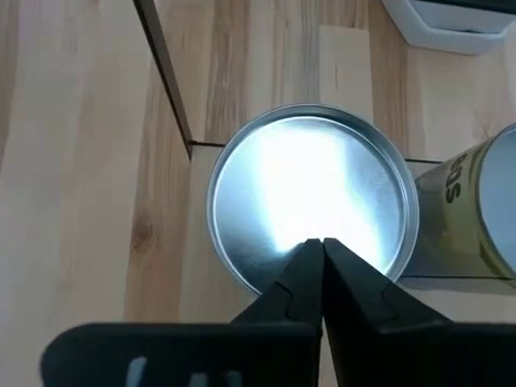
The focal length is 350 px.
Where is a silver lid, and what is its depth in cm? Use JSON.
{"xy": [311, 181], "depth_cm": 12.2}
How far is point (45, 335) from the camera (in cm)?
21.6
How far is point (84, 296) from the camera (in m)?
0.224
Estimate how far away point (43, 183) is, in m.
0.235
